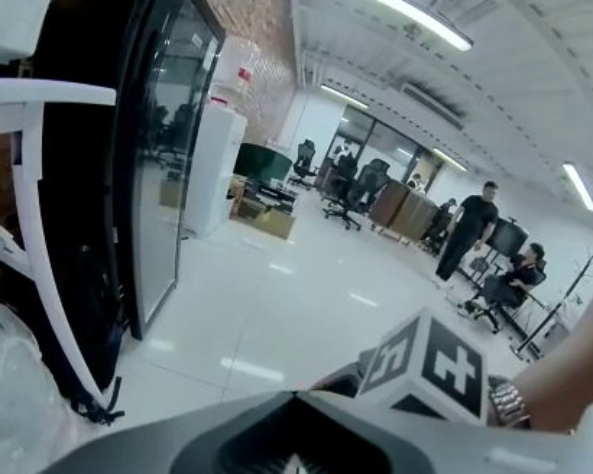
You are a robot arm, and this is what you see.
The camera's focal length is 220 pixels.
Point (235,103) is at a depth of 129.4cm.
The distance from the camera to point (466,379) is 8.6cm.
Given point (336,208) and point (261,156), the farther one from the lens is point (336,208).
In camera coordinates, point (313,321) has a depth of 111.3cm.
Point (282,367) sits 76.6cm from the camera.
